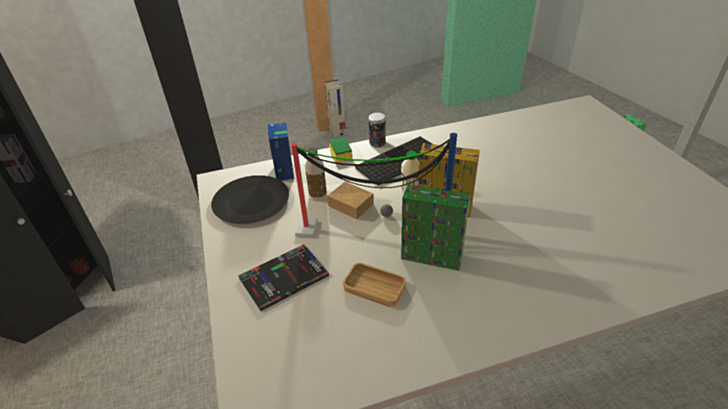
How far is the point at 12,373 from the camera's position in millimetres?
2189

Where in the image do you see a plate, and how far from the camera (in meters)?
(249, 199), 1.579 meters

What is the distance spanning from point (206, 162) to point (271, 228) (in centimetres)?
149.6

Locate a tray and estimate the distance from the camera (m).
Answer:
(374,284), 1.285 m

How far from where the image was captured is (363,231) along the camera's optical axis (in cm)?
144.7

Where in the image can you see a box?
[280,151]

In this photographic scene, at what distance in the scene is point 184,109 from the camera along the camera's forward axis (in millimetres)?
2568

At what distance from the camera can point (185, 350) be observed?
7.388 feet

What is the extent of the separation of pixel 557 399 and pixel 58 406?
208.7cm

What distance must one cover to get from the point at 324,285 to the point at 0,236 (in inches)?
62.27

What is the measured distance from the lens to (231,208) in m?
1.544

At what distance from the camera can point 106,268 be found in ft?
8.236

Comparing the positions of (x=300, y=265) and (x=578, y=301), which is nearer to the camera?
(x=578, y=301)

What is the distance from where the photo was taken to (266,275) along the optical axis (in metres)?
1.313

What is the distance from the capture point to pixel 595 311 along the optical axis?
1198 millimetres

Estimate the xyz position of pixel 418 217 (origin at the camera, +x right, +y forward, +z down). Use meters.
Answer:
(0.137, 1.240, 0.034)

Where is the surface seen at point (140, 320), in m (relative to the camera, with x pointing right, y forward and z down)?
(-1.097, 2.393, 0.567)

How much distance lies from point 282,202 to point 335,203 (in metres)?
0.176

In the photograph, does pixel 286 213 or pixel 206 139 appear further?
pixel 206 139
